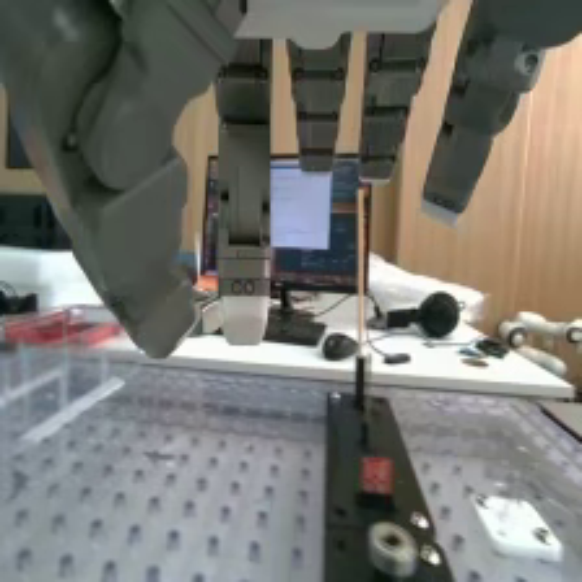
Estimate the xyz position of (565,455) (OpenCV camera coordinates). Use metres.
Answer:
(0.260, 0.121, 0.340)

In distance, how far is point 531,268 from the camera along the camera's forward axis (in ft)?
5.93

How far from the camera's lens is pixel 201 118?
7.263ft

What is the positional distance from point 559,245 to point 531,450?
1.88m

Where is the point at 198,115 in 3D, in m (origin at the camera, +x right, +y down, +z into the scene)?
(-0.599, -0.819, 2.213)

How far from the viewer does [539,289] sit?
1.81m

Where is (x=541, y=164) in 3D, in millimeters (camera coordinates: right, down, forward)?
(1272, -485, 1818)

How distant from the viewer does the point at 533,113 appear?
181.9 centimetres

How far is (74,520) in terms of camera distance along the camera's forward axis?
0.25 metres

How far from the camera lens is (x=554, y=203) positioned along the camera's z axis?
182.1 centimetres

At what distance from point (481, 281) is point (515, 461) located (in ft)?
5.27

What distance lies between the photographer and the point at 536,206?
1813 millimetres

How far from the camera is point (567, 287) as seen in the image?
5.982 ft

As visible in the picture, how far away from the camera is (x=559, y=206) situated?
5.983 ft

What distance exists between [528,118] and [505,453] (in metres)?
1.94
